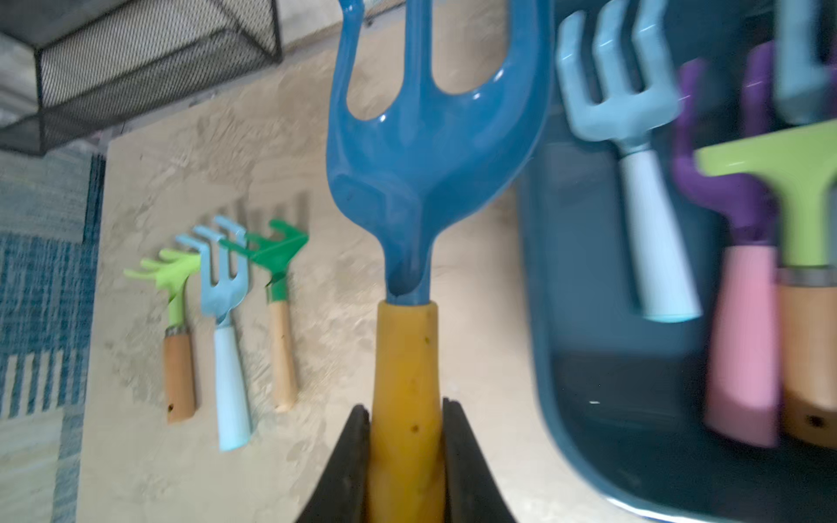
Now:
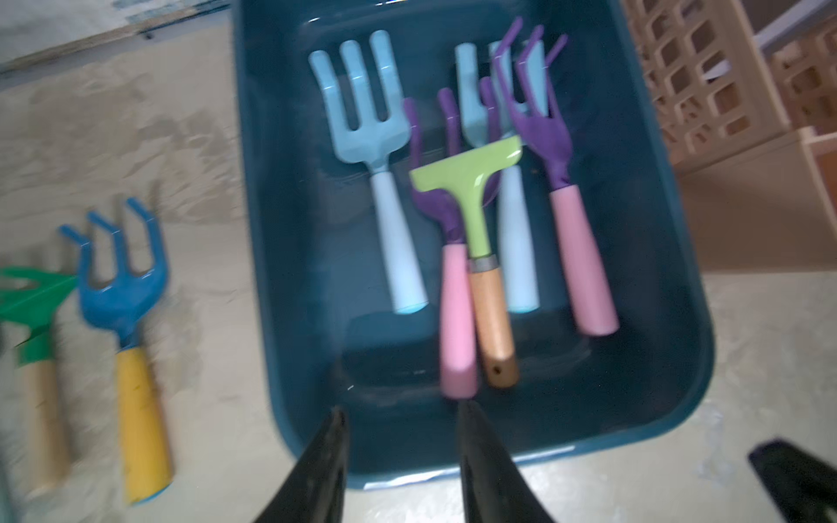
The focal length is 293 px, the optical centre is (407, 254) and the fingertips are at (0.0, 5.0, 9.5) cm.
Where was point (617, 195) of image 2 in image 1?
out of view
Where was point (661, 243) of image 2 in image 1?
out of view
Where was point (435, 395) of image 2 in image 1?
[693, 428]
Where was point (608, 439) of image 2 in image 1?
out of view
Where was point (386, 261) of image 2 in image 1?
[637, 256]
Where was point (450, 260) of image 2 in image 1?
[744, 265]
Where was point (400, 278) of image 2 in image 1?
[663, 279]
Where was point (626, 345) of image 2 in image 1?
out of view
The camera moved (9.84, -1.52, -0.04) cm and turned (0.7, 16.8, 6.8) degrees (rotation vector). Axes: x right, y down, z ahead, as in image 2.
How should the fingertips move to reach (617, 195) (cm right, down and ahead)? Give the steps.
Same point in image 1: out of view, so can't triangulate
Depth by eye ≈ 20.0 cm
Right of the camera ≈ 14.4 cm
Down from the camera ≈ -3.8 cm
From the fingertips = (right, down, depth) - fingertips = (14.4, -3.8, 20.0) - (0.0, 5.0, 9.5) = (14.4, -8.8, 10.5) cm
Between the fingers? no
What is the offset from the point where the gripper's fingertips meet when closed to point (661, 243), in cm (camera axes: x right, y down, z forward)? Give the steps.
Same point in image 1: out of view, so can't triangulate
Depth by eye ≈ 17.5 cm
Right of the camera = (x - centre x) * depth / focal length = (661 - 407) * 17.5 / 293 = 15.2 cm
Down from the camera = (y - centre y) * depth / focal length = (243 - 254) * 17.5 / 293 = -0.7 cm
From the fingertips = (right, down, depth) - fingertips = (15.2, -0.7, 17.5) - (0.0, 5.0, 9.5) = (15.2, -5.7, 8.0) cm
Between the fingers? no
